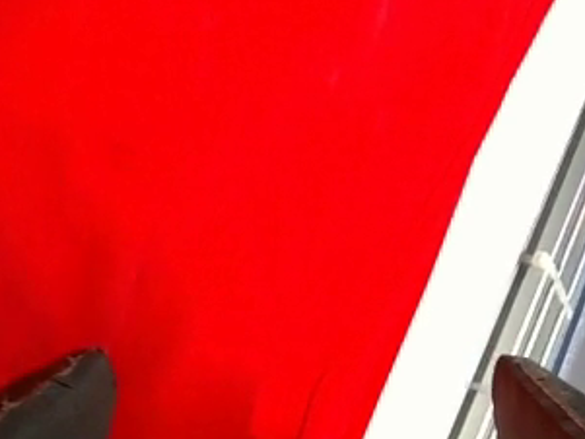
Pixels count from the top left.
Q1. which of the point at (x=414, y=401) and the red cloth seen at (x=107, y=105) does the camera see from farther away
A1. point at (x=414, y=401)

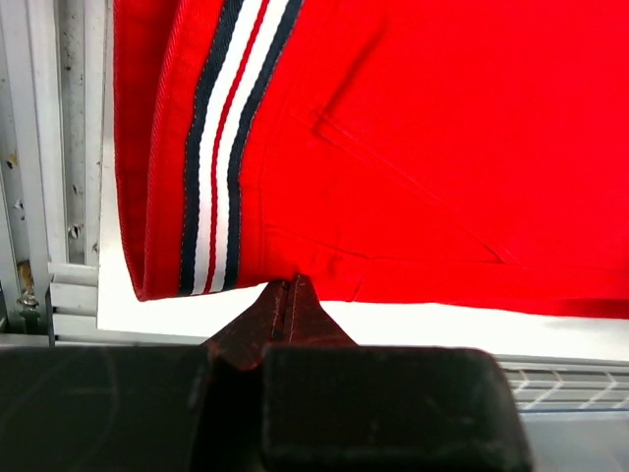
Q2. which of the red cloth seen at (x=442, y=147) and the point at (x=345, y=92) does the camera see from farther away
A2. red cloth seen at (x=442, y=147)

